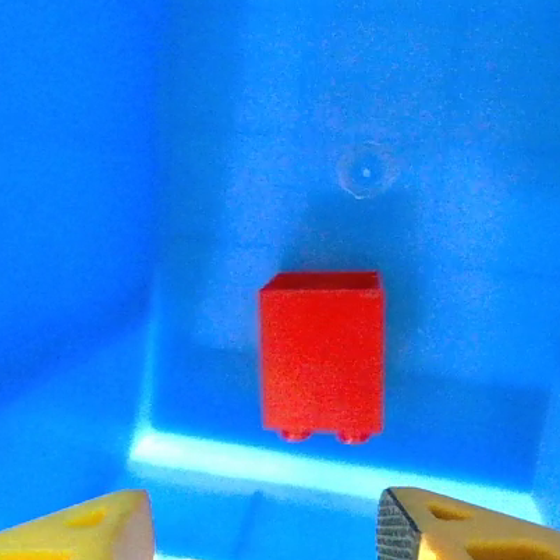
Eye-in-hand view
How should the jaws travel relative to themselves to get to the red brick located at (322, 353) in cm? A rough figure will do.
right: 2 cm, up: 0 cm and forward: 5 cm
